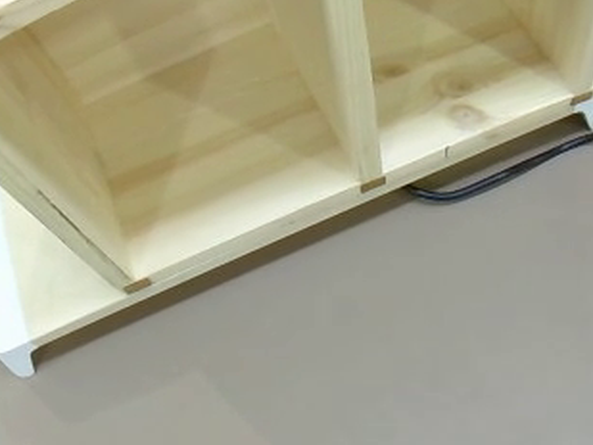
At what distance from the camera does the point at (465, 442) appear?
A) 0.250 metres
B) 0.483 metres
B

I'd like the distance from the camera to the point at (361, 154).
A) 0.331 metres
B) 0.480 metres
B

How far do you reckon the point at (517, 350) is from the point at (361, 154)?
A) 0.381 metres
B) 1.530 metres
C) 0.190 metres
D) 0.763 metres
C

